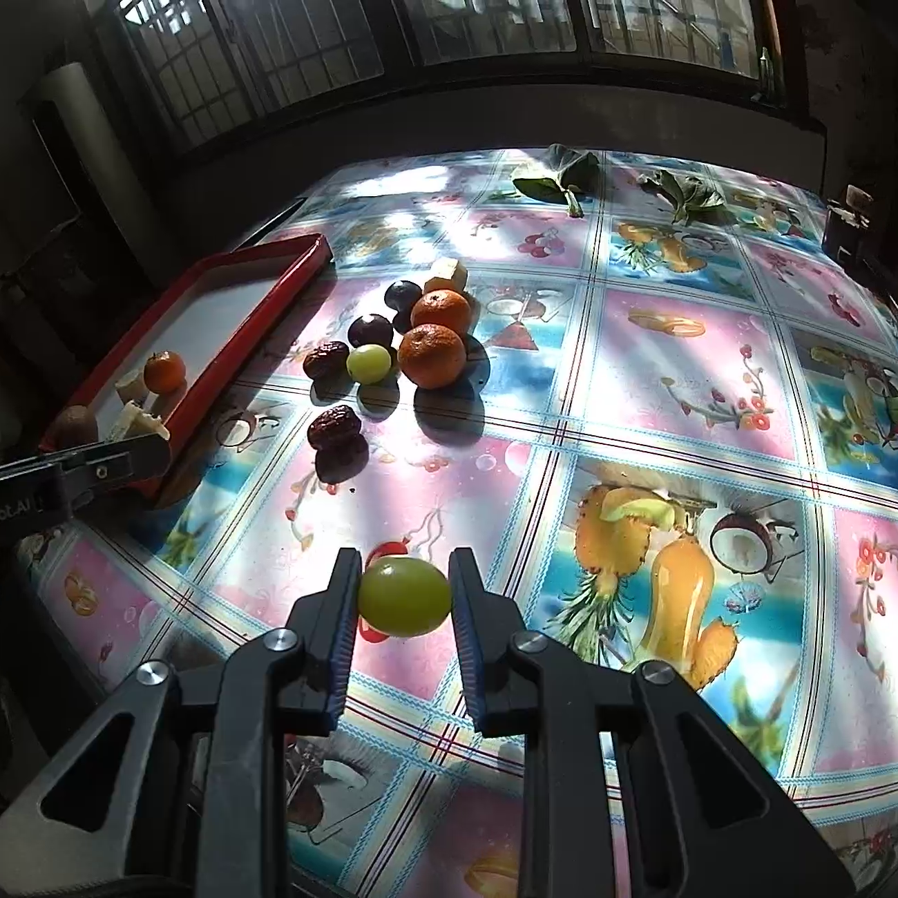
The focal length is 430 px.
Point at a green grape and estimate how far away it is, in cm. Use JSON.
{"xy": [405, 597], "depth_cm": 10.5}
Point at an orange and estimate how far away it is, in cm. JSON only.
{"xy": [432, 350], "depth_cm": 21.5}
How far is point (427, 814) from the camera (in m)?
0.11
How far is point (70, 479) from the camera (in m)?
0.11
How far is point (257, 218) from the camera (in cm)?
155.9
